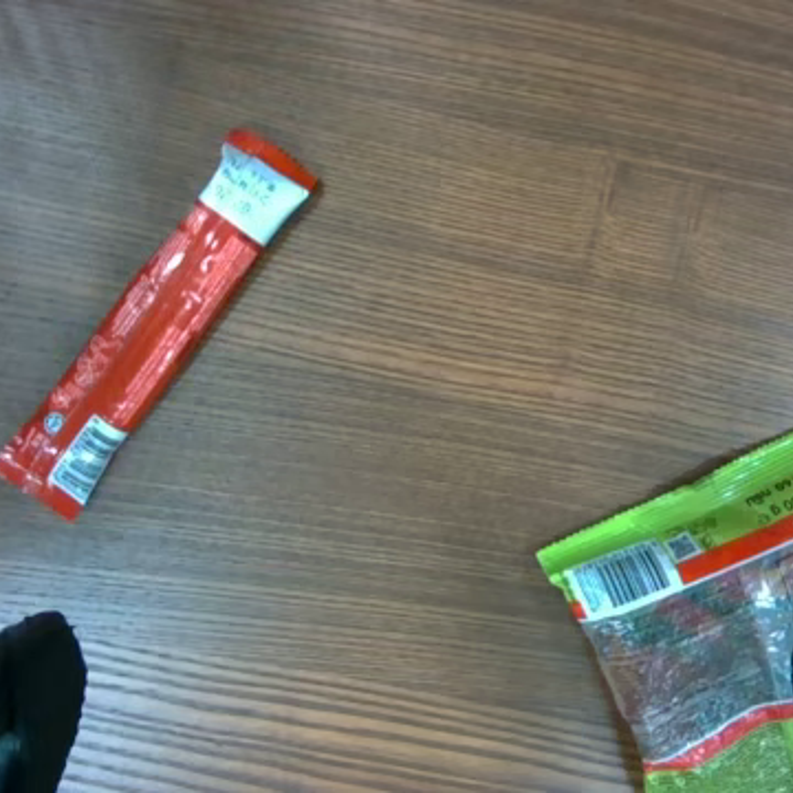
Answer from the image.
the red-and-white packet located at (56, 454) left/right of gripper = Left.
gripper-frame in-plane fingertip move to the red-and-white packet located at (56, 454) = 5.4 inches to the left / 2.3 inches down.
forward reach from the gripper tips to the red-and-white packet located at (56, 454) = 5.8 inches.
